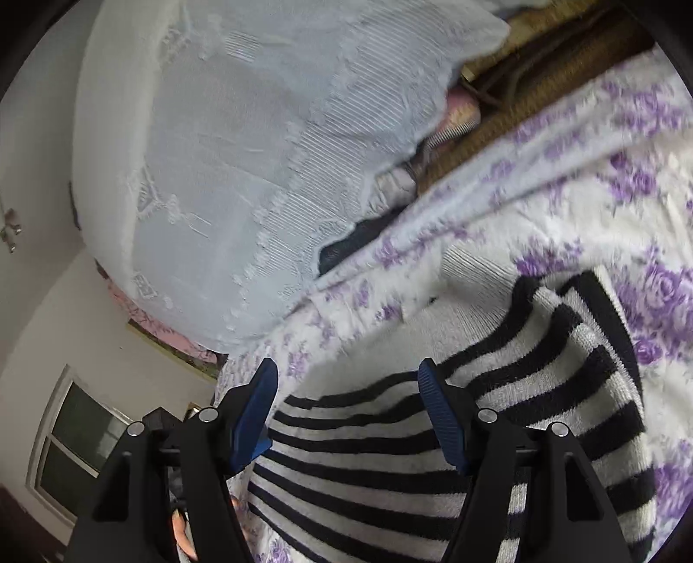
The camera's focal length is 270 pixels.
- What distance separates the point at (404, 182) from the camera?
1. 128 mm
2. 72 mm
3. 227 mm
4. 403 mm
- 4. 403 mm
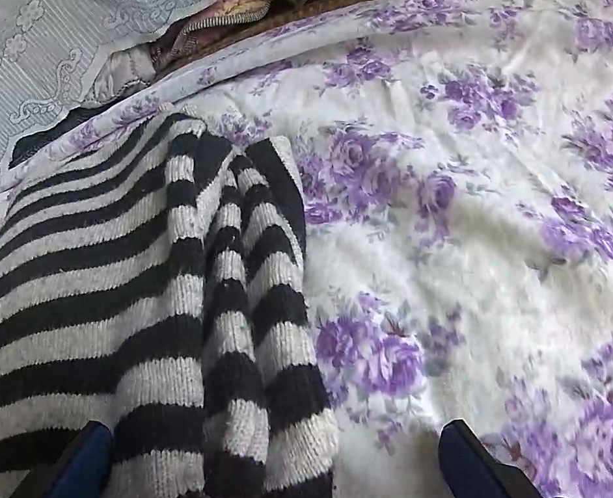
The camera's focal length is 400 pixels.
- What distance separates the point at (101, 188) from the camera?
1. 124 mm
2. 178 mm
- 2. 178 mm
